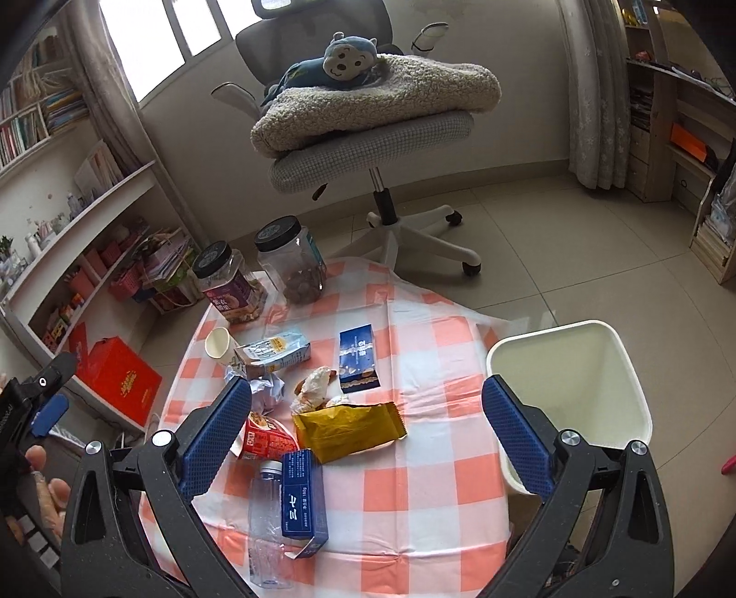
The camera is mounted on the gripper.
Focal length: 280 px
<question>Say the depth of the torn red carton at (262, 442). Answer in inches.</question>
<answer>Roughly 12.2in from the viewpoint.</answer>
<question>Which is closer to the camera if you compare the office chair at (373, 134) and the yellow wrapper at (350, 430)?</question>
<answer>The yellow wrapper is closer to the camera.</answer>
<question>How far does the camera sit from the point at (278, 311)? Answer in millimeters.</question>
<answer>Somewhere near 583mm.</answer>
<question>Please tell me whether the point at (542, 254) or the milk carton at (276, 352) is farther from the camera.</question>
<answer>My answer is the point at (542, 254).</answer>
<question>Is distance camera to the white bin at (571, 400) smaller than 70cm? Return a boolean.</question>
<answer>true</answer>
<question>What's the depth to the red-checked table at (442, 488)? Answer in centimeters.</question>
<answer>About 26.9cm from the camera.</answer>
